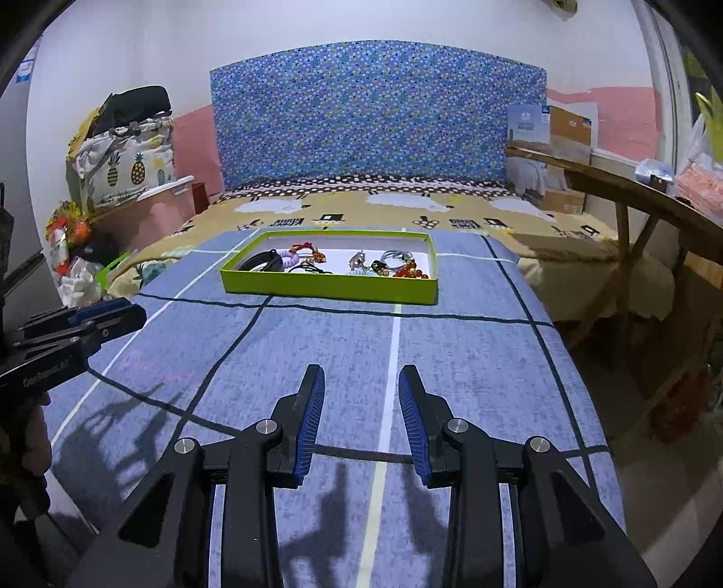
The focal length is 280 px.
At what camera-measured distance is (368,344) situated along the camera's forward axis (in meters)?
0.257

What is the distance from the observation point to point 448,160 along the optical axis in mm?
1318

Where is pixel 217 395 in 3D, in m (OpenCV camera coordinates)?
(-0.118, 0.076, 0.201)

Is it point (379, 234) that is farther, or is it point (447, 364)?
point (379, 234)

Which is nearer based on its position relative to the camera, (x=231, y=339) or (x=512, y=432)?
(x=512, y=432)

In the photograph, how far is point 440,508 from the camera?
0.127 meters

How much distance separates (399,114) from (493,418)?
1.488 m

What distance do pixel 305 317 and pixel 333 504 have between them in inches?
7.69

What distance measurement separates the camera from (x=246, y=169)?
1.394m

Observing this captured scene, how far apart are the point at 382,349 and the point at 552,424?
0.165 metres

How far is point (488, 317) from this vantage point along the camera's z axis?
282 mm

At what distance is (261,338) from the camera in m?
0.265

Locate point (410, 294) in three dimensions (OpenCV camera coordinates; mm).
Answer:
(56, -10, 307)

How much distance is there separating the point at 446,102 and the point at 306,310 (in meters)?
1.451

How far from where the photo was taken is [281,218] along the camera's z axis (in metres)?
0.870

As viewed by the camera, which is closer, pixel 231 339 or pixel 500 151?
pixel 231 339

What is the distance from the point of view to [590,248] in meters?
0.616
